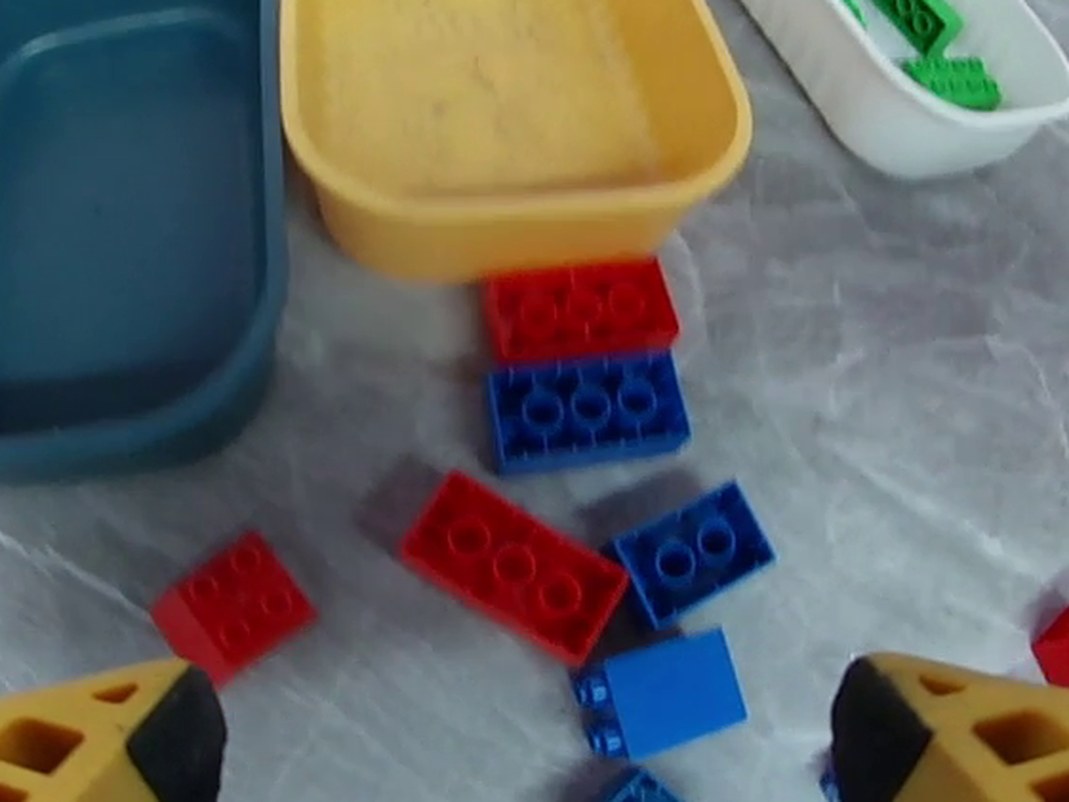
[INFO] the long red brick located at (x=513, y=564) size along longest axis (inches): 2.6
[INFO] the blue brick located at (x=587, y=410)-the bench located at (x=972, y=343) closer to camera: blue brick
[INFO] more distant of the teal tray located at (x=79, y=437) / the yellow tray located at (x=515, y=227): yellow tray
